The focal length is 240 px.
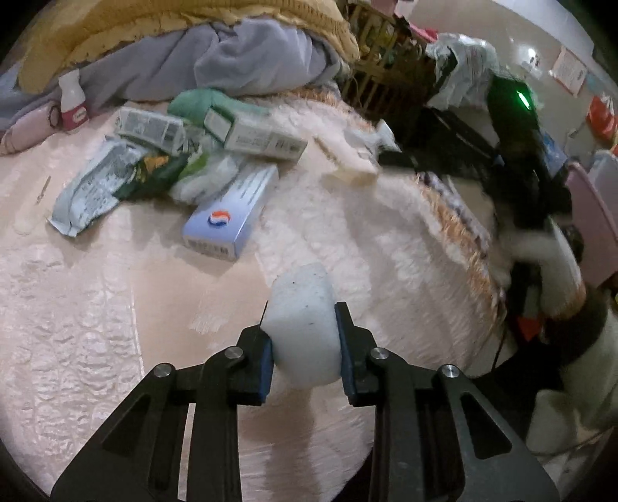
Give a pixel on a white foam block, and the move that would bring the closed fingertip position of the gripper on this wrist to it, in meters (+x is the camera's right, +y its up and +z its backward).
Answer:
(303, 328), offset (-0.001, 0.006, 0.044)

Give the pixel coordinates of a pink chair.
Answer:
(595, 216)

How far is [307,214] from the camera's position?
0.711 ft

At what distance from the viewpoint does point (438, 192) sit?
0.970ft

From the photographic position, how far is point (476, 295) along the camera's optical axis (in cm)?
20.8

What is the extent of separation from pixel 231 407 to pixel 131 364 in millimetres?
104

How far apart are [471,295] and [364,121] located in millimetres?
325

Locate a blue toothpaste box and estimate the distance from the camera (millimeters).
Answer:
(232, 208), 179 millimeters

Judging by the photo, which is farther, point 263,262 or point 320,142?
point 320,142

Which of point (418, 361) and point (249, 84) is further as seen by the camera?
point (249, 84)

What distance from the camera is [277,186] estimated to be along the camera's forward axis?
0.765 feet

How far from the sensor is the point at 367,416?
0.389ft

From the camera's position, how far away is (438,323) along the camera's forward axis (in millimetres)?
170

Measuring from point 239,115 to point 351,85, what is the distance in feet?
3.413

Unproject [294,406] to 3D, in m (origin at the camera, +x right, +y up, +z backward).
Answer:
(-0.006, -0.089, -0.116)

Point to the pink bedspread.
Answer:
(96, 309)

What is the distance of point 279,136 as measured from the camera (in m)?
0.211

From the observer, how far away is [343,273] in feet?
0.596

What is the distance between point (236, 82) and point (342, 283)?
0.987 ft

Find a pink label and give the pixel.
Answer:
(75, 117)

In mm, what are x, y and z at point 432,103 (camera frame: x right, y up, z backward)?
(617, 722, -866)

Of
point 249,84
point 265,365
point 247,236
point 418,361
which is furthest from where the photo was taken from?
point 249,84
